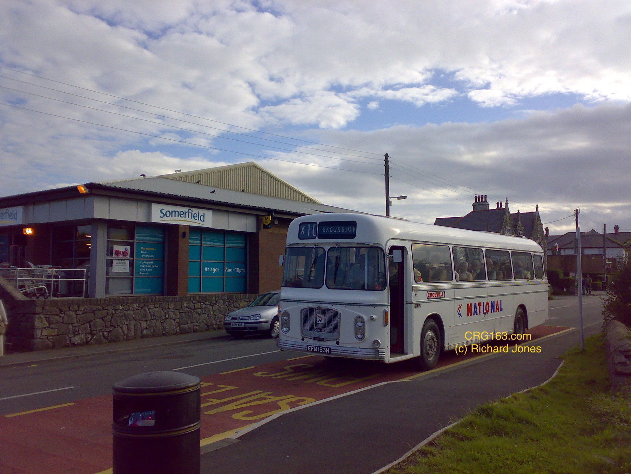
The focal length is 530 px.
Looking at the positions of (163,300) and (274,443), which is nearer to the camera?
(274,443)

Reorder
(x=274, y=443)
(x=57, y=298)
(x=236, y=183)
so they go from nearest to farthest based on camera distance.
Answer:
1. (x=274, y=443)
2. (x=57, y=298)
3. (x=236, y=183)

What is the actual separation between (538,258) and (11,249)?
20798 mm

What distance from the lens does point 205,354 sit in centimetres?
1410

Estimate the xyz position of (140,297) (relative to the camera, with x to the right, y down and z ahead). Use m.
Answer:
(-5.98, 2.08, 18.28)

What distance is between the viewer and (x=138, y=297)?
18406mm

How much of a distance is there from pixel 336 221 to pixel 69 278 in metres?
12.5

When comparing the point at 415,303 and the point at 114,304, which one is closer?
the point at 415,303

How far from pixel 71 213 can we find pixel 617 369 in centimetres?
1710

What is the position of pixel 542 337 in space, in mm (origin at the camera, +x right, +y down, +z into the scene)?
(7102, 3128, 16719)

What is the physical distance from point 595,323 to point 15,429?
2041cm

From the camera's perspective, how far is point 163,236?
827 inches

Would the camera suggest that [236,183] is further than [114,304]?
Yes

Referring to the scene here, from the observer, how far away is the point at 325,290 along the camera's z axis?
33.3 feet

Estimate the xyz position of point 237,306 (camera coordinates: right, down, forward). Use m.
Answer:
(-3.21, 2.89, 22.05)

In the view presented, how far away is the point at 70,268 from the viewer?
68.1ft

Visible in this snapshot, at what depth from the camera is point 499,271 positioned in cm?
1422

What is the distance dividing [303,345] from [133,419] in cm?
635

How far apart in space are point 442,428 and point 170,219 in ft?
52.5

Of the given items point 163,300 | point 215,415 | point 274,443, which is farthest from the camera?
point 163,300

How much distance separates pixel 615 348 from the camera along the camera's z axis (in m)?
7.50

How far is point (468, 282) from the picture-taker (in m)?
12.5

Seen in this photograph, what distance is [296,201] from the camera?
35844 mm
